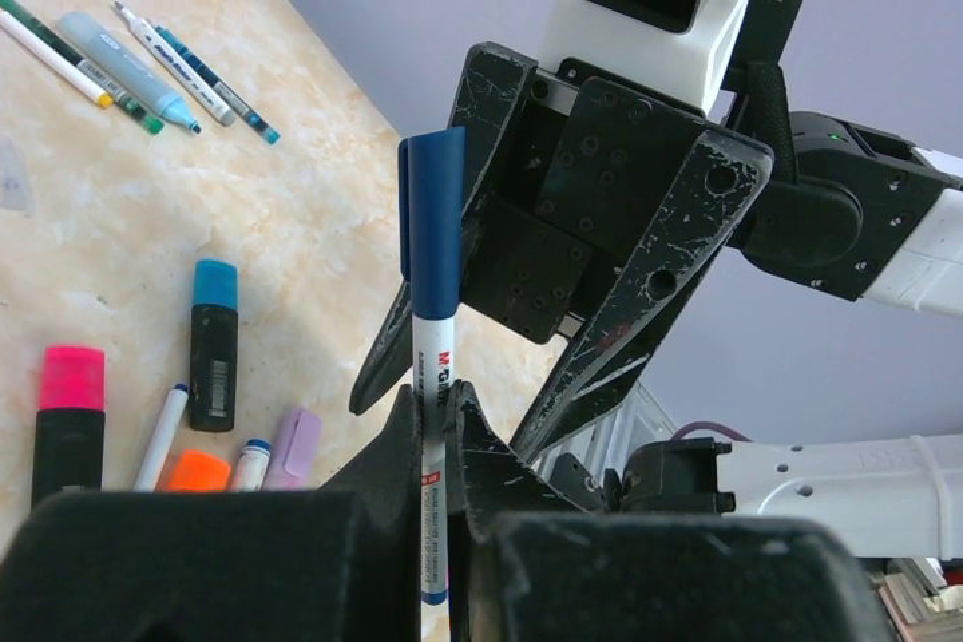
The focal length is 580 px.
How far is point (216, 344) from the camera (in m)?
0.330
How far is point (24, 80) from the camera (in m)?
0.341
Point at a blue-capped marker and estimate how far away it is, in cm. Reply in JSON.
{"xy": [216, 274], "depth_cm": 35.0}
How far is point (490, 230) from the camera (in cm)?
21.6
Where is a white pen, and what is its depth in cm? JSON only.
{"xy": [141, 27], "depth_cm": 41.7}
